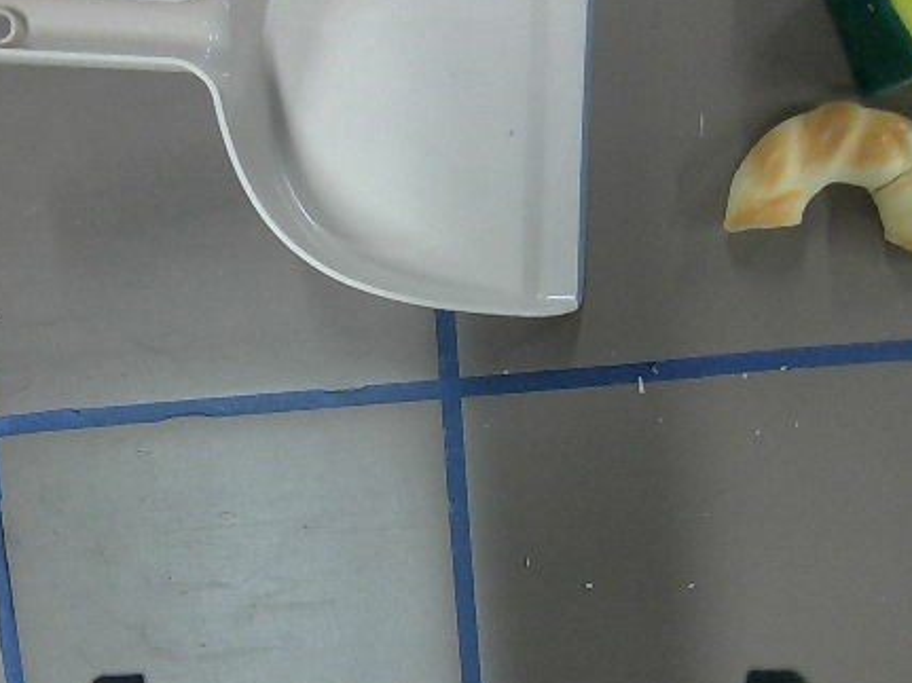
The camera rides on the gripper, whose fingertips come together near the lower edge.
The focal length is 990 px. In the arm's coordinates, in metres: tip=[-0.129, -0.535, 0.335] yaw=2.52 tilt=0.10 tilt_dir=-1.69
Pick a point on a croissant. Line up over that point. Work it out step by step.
Croissant: at (838, 142)
Spot straight below the gripper: (446, 438)
Gap right in the picture: about 0.172 m
Gap up in the picture: about 0.132 m
Picture right, in the arm's axes = (cos(yaw), sin(yaw)) = (cos(2.52), sin(2.52)) = (-0.813, 0.582)
Picture up, in the arm's axes = (-sin(yaw), cos(yaw)) = (-0.582, -0.813)
Move = gap right * picture right + gap up * picture up = 0.172 * (-0.813, 0.582) + 0.132 * (-0.582, -0.813) = (-0.217, -0.007) m
New position = tip + move = (-0.129, -0.535) + (-0.217, -0.007) = (-0.346, -0.542) m
Length of the move = sqrt((-0.217)^2 + (-0.007)^2) = 0.217 m
Lined up to begin with (within 0.02 m)? 0.217 >= 0.02, so no
